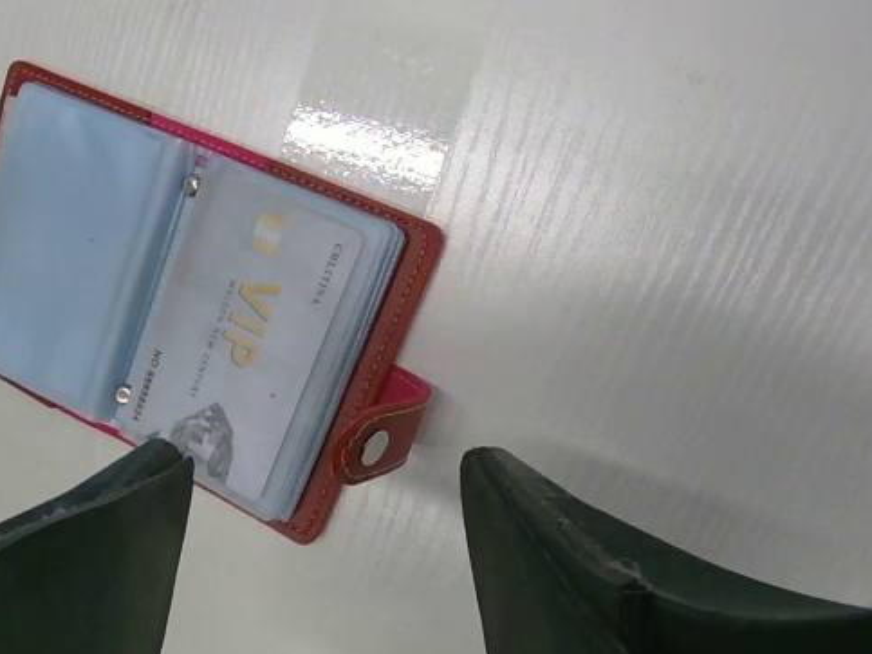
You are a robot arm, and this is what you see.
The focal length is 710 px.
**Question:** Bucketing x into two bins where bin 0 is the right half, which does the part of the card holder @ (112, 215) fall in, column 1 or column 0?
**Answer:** Column 1

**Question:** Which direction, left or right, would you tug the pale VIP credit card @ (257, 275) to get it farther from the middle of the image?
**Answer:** Left

